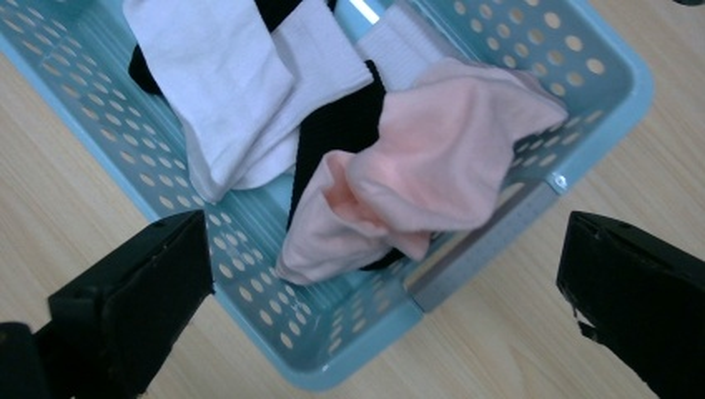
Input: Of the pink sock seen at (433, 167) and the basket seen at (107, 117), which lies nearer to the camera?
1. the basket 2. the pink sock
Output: 2
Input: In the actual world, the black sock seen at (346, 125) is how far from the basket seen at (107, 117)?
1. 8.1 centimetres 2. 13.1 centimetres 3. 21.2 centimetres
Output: 2
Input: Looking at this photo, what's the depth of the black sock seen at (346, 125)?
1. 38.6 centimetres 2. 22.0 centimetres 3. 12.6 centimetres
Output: 2
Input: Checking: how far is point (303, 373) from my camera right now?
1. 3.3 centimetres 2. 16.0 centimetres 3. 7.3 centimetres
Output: 2
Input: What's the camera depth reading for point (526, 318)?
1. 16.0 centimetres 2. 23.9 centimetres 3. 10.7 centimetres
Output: 2
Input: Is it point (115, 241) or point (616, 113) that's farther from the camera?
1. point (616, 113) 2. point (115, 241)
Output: 2
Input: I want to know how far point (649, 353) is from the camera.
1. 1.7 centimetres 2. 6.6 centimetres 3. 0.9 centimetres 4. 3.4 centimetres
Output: 2
